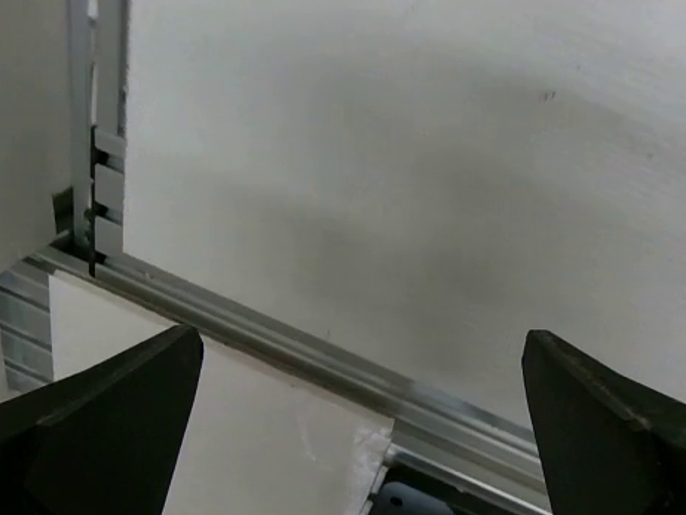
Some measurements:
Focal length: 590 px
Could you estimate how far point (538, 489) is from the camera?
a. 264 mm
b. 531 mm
a. 264 mm
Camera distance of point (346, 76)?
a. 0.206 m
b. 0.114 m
a. 0.206 m
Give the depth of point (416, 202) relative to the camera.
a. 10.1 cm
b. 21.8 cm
b. 21.8 cm
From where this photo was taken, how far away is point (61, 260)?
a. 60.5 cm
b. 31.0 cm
b. 31.0 cm
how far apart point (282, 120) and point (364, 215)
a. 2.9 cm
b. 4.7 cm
b. 4.7 cm
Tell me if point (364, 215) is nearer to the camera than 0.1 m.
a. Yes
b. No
b. No
